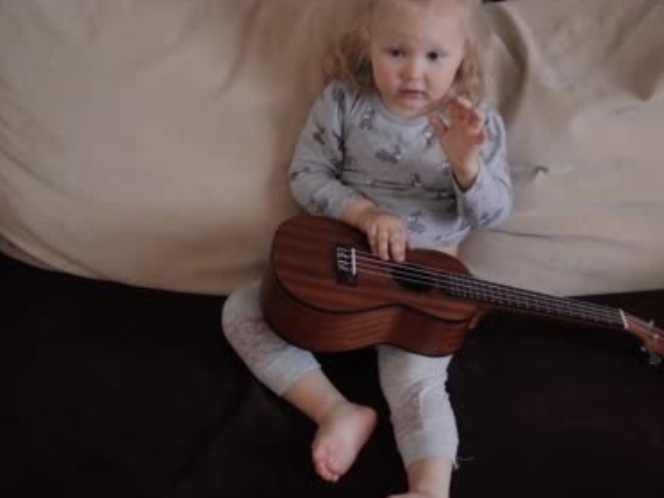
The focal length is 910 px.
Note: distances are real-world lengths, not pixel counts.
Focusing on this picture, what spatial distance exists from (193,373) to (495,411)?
0.45m

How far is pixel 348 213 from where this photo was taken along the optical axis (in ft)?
4.40

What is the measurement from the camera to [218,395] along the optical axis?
1.33 m

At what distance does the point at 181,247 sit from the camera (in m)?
1.45

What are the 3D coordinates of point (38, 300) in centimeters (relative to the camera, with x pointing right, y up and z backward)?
(-46, -8, -146)

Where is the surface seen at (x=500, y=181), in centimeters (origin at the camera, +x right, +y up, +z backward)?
(25, 10, -134)

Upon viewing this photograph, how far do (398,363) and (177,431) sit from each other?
33 cm

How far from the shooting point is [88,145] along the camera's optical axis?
1.40 metres

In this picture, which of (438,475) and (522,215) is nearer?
(438,475)

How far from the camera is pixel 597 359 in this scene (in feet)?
4.55

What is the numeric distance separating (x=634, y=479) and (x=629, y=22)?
704 mm

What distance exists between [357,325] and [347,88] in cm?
36

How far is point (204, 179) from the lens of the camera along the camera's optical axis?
141 centimetres

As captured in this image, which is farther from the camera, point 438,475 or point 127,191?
point 127,191

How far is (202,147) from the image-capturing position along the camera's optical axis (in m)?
1.41

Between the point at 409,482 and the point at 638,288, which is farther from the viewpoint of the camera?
the point at 638,288

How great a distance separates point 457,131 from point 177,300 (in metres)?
0.54

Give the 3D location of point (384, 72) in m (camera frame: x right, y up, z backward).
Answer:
(0.07, 0.25, -1.29)

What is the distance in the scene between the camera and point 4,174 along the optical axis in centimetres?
143

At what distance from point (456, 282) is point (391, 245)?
0.35ft

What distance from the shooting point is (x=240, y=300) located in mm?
1384
